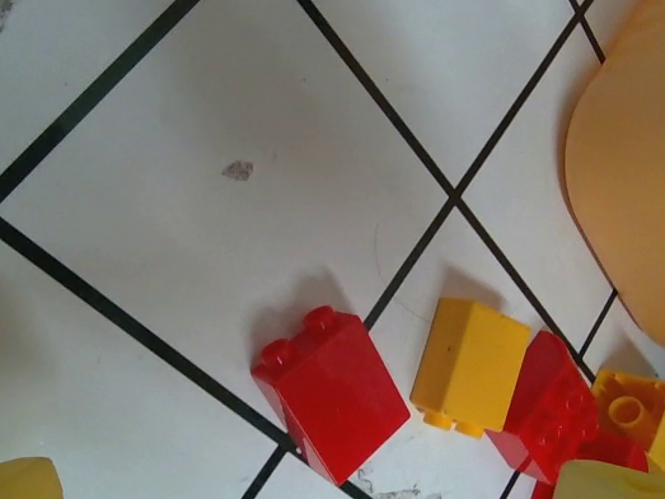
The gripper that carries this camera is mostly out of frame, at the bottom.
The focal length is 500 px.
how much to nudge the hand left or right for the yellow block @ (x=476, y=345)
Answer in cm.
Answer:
5.6 right
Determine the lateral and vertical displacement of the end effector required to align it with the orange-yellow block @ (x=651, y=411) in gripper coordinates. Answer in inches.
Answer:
5.5 right and 2.2 down
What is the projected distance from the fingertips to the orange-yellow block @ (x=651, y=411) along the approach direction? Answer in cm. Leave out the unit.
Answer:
9.1
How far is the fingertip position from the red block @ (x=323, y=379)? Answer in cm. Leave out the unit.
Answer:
4.5
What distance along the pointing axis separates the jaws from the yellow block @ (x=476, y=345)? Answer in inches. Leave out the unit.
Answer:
2.8
